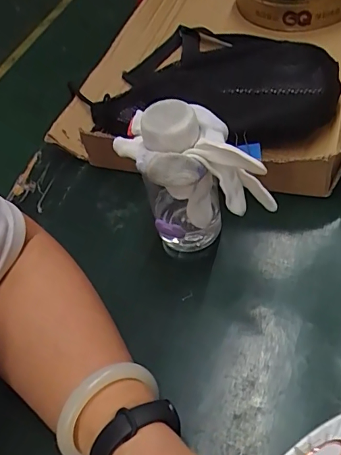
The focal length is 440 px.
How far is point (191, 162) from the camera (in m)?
0.32
